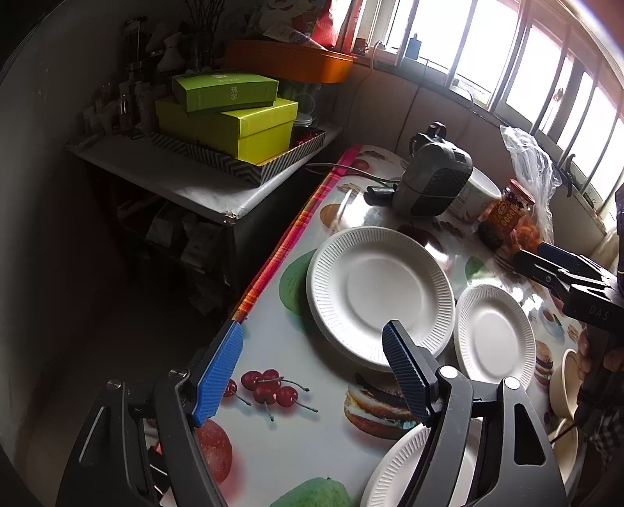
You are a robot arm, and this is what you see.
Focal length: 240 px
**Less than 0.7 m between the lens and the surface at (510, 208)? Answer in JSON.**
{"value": true}

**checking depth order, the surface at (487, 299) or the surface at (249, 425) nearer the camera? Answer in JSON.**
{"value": "surface at (249, 425)"}

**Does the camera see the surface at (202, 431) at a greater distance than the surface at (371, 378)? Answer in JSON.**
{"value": false}

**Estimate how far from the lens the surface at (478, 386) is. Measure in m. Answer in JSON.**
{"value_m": 0.061}

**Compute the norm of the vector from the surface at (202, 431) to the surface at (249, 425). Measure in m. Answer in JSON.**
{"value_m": 0.040}

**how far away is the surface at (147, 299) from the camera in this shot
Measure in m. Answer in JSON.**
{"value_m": 0.781}

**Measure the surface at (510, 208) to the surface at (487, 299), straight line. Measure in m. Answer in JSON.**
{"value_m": 0.187}

